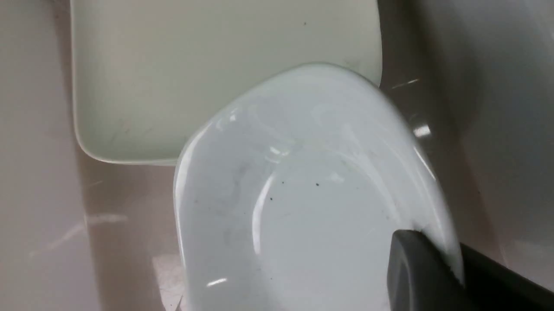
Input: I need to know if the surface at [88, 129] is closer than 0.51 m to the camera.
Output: Yep.
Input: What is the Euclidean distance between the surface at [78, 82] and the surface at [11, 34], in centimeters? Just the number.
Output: 10.2
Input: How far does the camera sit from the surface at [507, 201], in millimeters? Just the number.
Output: 302
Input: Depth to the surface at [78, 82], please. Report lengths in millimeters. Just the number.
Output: 310
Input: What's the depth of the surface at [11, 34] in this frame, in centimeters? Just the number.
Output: 34.8
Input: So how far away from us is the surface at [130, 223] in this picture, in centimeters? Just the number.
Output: 36.7
